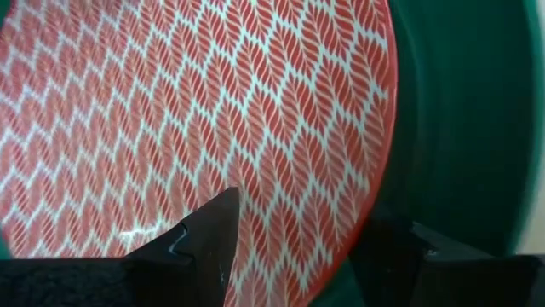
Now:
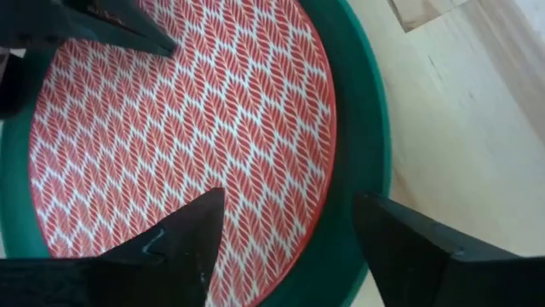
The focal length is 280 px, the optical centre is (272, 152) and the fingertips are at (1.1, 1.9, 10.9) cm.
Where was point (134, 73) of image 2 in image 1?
[122, 21]
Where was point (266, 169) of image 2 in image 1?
[282, 164]
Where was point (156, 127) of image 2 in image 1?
[143, 93]
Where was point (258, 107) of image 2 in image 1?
[279, 80]
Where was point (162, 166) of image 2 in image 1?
[146, 144]
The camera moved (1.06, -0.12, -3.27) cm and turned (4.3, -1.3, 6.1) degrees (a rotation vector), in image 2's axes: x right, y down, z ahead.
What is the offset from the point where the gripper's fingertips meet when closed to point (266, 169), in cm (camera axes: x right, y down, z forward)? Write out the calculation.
Match in image 1: (282, 164)
Lens distortion: small
Without the rotation = (282, 164) rotated by (-4.3, 1.3, -6.1) degrees = (291, 184)
Shift in x = 291 − 266 = 25 px
Pixels from centre = 291 − 272 = 19 px
Depth = (focal length × move right − pixels from centre × move ahead) / shift = (280 × 1.06 − 19 × (-3.27)) / 25 = (296.8 − (-62.13)) / 25 = 358.93 / 25 = 14.4 cm
Right of the camera = (x − centre x) × depth / focal length = (266 − 272) × 14.4 / 280 = -0.3 cm
Down from the camera = (y − centre y) × depth / focal length = (169 − 152) × 14.4 / 280 = 0.9 cm
Offset = (right, down, depth) − fingertips = (-0.3, 0.9, 14.4) − (1.1, 1.9, 10.9) = (-1.4, -1.0, 3.5) cm
Between the fingers? no
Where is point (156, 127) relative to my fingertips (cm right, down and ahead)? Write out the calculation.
Match in image 1: (143, 93)
Lens distortion: small
Without the rotation = (143, 93) rotated by (-4.3, 1.3, -6.1) degrees = (148, 128)
Shift in x = 148 − 156 = -8 px, too small to triangulate
Estimated depth ≈ 17.2 cm
Right of the camera = (x − centre x) × depth / focal length = (156 − 272) × 17.2 / 280 = -7.1 cm
Down from the camera = (y − centre y) × depth / focal length = (127 − 152) × 17.2 / 280 = -1.5 cm
Offset = (right, down, depth) − fingertips = (-7.1, -1.5, 17.2) − (1.1, 1.9, 10.9) = (-8.2, -3.4, 6.3) cm
Between the fingers? no
